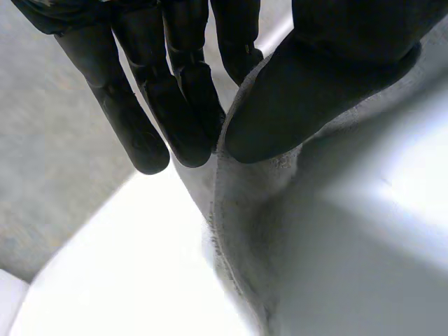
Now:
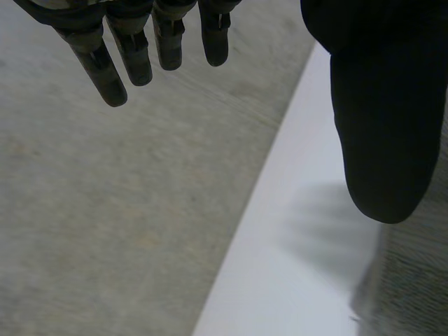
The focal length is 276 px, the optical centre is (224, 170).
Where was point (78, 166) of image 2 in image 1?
[12, 45]
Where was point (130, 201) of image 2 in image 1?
[56, 99]
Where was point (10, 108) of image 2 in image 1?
out of view
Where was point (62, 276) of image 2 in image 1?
out of view
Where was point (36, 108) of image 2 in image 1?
out of view
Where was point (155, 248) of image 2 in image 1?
[67, 148]
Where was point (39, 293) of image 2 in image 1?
out of view
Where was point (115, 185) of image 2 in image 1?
[46, 79]
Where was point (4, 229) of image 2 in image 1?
out of view
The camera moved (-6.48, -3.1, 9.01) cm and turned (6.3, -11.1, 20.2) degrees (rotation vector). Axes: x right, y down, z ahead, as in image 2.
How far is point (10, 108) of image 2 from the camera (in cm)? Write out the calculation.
In image 1: out of view, so can't triangulate
Depth by eye ≈ 45.2 cm
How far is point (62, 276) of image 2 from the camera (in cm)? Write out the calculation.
In image 1: out of view, so can't triangulate
Depth by eye ≈ 46.1 cm
